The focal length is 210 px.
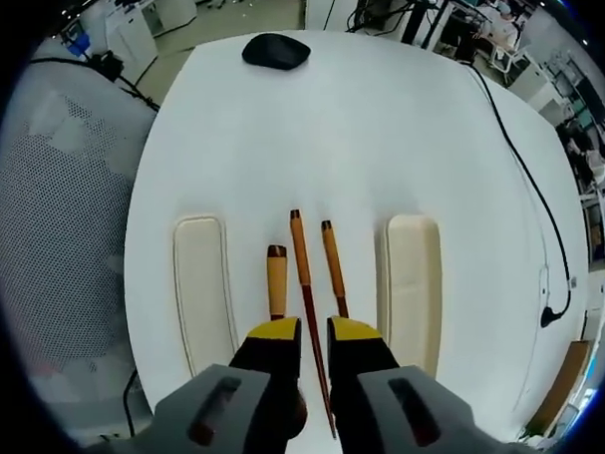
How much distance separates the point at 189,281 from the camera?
16.7 centimetres

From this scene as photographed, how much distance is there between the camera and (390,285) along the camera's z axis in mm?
163

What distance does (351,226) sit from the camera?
0.590ft

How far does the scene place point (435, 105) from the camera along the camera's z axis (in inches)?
8.60

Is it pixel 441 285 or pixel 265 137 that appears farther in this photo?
pixel 265 137

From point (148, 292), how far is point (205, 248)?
0.086m

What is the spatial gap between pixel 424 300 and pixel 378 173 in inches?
5.04

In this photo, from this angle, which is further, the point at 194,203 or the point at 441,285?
the point at 194,203

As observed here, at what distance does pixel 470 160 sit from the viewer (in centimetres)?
20.0

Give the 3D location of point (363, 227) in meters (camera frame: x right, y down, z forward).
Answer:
(0.053, 0.000, 0.180)

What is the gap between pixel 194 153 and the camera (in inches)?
7.73

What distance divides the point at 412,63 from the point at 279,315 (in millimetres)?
416

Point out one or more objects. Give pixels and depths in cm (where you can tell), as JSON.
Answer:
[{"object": "mesh chair", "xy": [60, 221]}, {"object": "white table", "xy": [358, 122], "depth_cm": 20.5}, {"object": "wooden spoon", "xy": [278, 278], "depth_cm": 16.6}]

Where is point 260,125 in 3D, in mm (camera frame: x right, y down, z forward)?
(-45, -108, 203)

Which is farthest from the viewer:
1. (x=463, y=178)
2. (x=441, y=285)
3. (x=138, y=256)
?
(x=463, y=178)

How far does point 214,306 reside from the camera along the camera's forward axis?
162 millimetres

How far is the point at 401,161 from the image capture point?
19.5 centimetres

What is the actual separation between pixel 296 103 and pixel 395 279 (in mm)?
210
